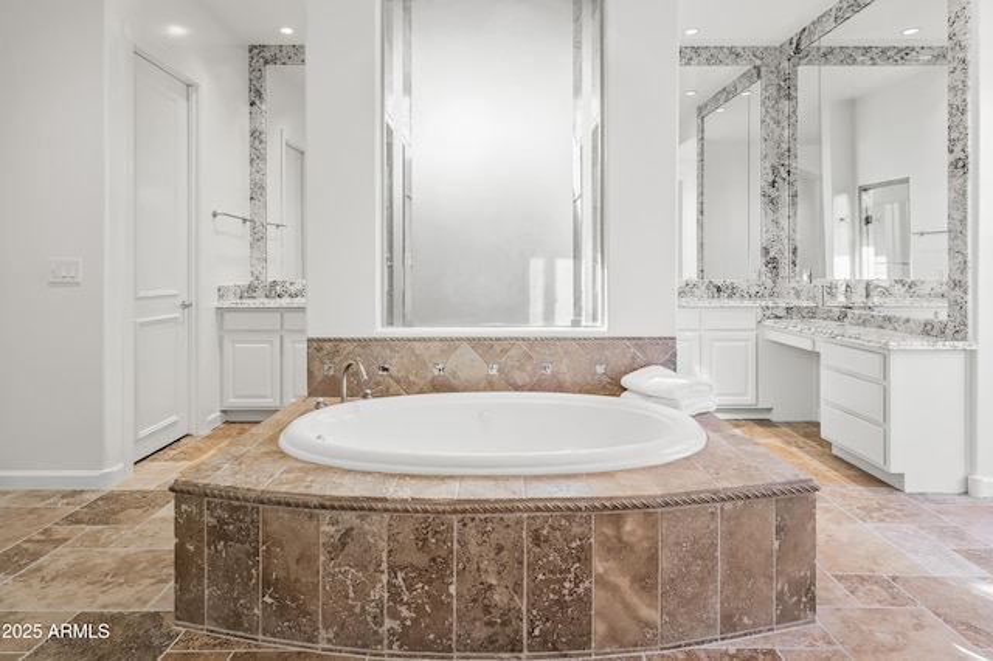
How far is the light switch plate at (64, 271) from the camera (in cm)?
314.3
